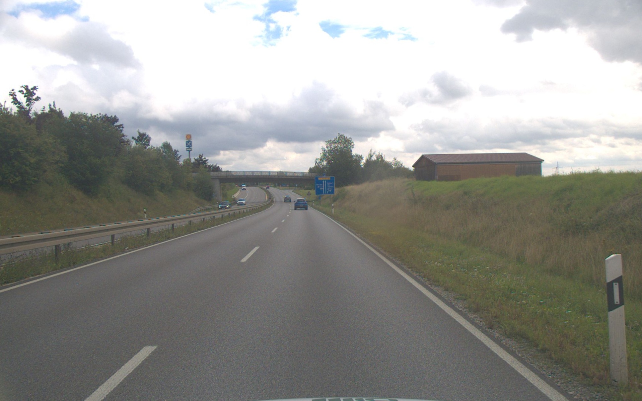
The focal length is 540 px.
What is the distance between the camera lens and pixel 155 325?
6.63 metres

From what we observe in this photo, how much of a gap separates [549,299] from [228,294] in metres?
5.41

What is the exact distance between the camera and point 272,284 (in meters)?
9.82

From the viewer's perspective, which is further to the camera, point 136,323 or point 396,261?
point 396,261

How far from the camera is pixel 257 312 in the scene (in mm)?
7378

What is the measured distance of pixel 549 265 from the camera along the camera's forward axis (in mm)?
13002

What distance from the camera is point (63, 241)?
13381mm

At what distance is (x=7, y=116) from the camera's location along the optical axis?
137ft

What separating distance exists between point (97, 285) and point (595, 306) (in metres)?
8.65

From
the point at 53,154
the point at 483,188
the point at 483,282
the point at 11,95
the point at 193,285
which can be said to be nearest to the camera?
the point at 193,285

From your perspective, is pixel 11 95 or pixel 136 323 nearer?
pixel 136 323

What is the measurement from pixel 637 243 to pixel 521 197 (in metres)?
10.2

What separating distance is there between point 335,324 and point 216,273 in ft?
17.0

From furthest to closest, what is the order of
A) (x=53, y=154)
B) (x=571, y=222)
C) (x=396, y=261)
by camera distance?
(x=53, y=154), (x=571, y=222), (x=396, y=261)

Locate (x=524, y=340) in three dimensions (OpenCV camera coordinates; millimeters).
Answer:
(2299, 1506, 6094)

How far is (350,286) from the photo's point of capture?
31.4ft

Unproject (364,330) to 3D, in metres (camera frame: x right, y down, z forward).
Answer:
(0.51, 1.45, 6.33)

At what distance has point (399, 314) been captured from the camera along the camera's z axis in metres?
7.31

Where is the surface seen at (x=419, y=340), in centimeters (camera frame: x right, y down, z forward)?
(109, 148, 598)

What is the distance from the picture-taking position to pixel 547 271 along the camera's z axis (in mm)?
12650

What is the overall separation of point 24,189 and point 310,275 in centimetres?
4051

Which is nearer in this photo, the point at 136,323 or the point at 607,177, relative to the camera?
the point at 136,323

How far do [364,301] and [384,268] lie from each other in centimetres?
381
